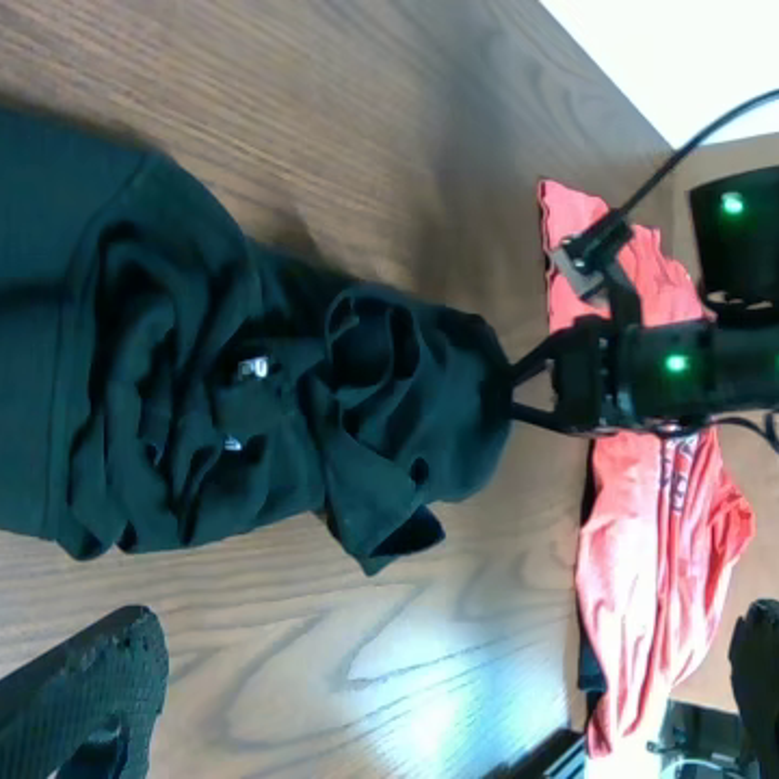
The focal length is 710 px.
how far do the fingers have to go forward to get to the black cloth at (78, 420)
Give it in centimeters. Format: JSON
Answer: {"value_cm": 17.8}
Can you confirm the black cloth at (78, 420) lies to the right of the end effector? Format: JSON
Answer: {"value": false}
